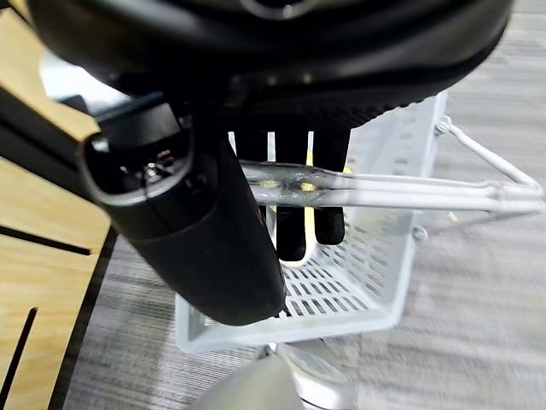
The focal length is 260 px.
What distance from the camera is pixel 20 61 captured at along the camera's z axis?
0.412 metres

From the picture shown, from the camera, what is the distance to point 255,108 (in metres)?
0.060

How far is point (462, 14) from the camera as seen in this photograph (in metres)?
0.046

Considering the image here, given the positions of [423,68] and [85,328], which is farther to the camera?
[85,328]

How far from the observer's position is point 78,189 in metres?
0.555

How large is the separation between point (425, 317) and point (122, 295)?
0.726 metres

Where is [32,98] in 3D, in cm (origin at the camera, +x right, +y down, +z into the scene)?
(-41.1, -19.6, 43.9)

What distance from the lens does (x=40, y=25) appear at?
0.135 ft

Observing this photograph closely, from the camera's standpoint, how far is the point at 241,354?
58.1 centimetres

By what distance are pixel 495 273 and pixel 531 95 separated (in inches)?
19.58

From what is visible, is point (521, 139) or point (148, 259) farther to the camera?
point (521, 139)

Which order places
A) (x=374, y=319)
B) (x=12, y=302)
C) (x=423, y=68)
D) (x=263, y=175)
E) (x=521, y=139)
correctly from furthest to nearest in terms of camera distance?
1. (x=521, y=139)
2. (x=12, y=302)
3. (x=374, y=319)
4. (x=263, y=175)
5. (x=423, y=68)

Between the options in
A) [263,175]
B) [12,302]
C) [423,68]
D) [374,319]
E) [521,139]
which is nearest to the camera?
[423,68]

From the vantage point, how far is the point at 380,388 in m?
0.525

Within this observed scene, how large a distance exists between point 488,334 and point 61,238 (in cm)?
90.1

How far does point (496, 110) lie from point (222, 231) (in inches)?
35.22

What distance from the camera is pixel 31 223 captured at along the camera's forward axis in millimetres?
474

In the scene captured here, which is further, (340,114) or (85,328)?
(85,328)

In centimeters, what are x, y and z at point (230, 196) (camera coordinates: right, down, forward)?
(-1.0, -0.4, 6.1)

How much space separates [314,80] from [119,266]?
0.791m

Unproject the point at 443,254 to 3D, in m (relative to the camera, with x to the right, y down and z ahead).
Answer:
(0.386, 0.093, 0.584)

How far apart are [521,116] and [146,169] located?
929 mm

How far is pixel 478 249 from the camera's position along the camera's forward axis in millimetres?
575
